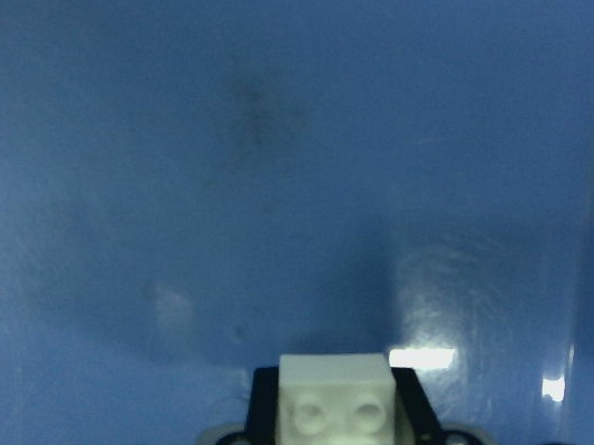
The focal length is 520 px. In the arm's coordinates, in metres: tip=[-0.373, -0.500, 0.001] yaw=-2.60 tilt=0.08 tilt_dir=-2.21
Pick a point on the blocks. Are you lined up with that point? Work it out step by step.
Blocks: at (336, 409)
Spot straight below the gripper: (339, 395)
Gap right in the image ≈ -0.003 m
Gap up in the image ≈ 0.003 m
Image right, in the arm's axes = (cos(yaw), sin(yaw)) = (cos(-2.60), sin(-2.60)) = (-0.857, -0.516)
Image up, in the arm's axes = (-sin(yaw), cos(yaw)) = (0.516, -0.857)
Move = gap right * image right + gap up * image up = -0.003 * (-0.857, -0.516) + 0.003 * (0.516, -0.857) = (0.004, -0.001) m
New position = tip + move = (-0.373, -0.500) + (0.004, -0.001) = (-0.369, -0.501) m
Length of the move = sqrt(0.004^2 + (-0.001)^2) = 0.004 m
Lined up (within 0.02 m)? 0.004 < 0.02, so yes
